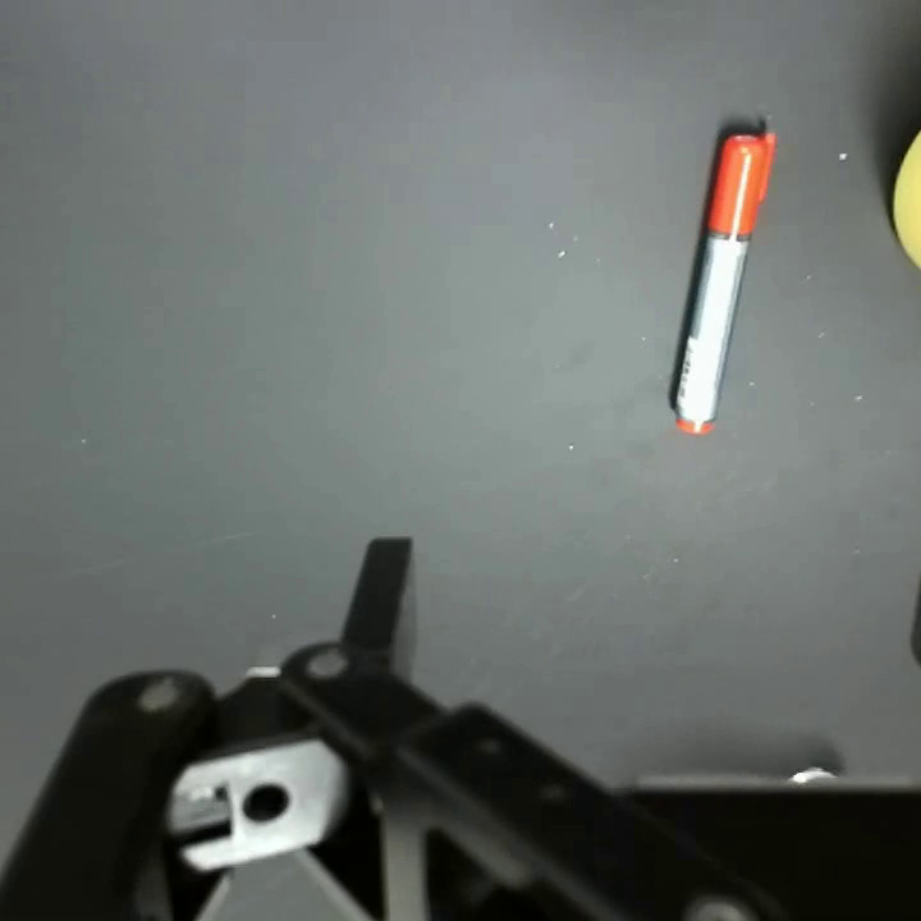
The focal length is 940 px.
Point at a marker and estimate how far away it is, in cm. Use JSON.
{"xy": [750, 149], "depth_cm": 37.3}
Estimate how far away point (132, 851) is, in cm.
8.5
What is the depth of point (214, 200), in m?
0.386
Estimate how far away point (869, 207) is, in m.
0.400
